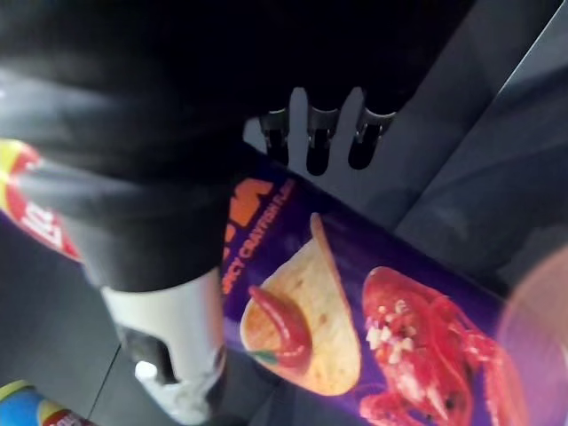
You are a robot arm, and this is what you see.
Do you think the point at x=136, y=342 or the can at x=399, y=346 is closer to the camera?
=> the point at x=136, y=342
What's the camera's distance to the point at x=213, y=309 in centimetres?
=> about 6.9 centimeters
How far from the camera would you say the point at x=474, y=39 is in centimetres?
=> about 24.9 centimeters
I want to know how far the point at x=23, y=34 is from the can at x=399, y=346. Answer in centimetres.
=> about 11.5 centimeters
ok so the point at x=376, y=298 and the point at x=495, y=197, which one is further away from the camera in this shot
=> the point at x=495, y=197
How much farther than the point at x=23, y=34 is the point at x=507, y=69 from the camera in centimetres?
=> about 21.3 centimeters
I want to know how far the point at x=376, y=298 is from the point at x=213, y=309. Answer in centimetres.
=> about 5.5 centimeters
